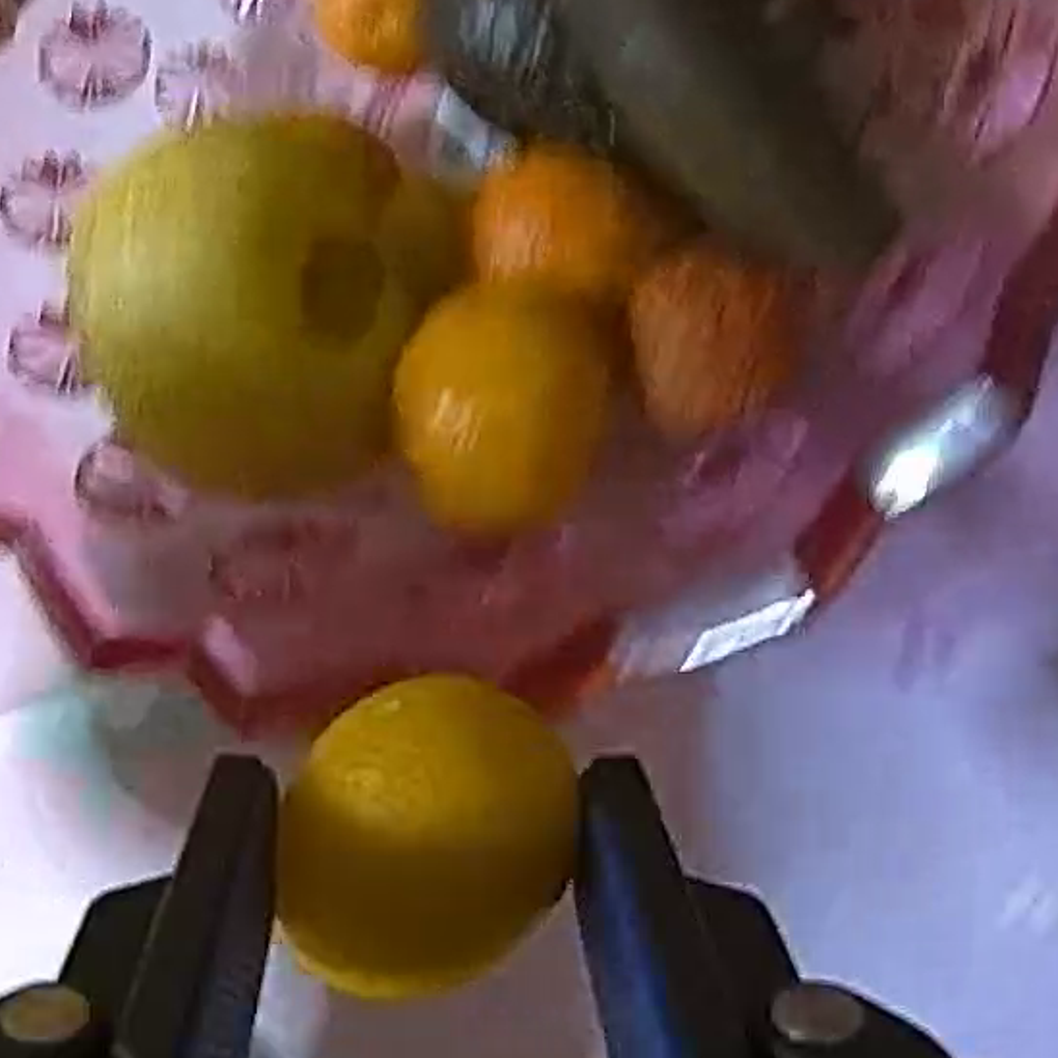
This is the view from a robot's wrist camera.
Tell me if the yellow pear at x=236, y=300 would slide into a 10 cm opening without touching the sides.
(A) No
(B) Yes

(B) Yes

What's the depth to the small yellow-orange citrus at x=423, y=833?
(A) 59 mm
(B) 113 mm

(B) 113 mm

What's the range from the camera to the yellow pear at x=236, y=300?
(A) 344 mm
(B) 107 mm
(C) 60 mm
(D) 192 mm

(D) 192 mm

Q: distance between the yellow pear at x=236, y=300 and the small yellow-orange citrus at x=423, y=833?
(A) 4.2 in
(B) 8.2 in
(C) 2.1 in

(A) 4.2 in

